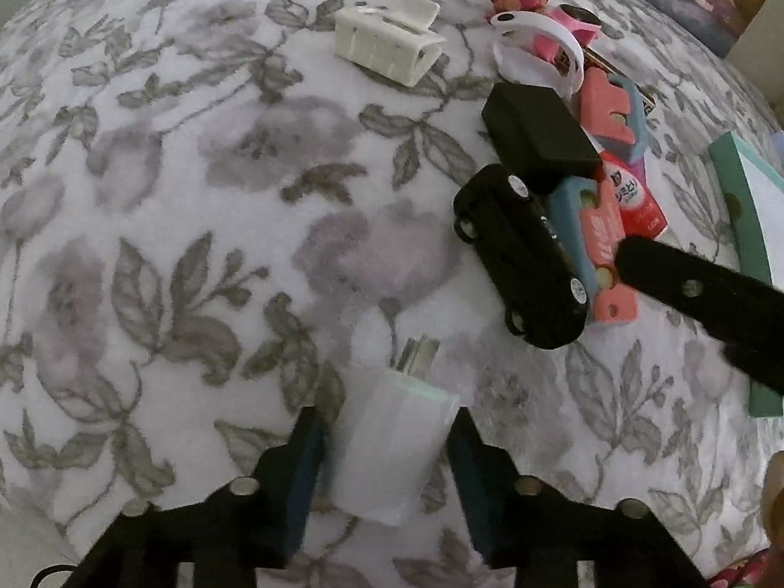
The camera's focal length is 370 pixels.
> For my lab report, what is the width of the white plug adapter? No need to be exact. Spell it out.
Three centimetres
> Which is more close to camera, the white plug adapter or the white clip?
The white plug adapter
